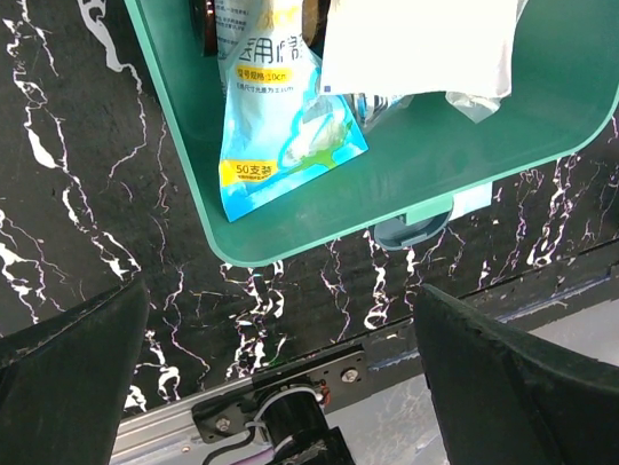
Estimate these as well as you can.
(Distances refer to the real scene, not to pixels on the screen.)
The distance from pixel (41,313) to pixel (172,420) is 20.2 centimetres.
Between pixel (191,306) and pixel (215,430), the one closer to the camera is pixel (191,306).
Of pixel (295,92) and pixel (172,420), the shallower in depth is pixel (295,92).
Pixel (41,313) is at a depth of 32.3 centimetres.
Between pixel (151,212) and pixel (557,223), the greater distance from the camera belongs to pixel (557,223).
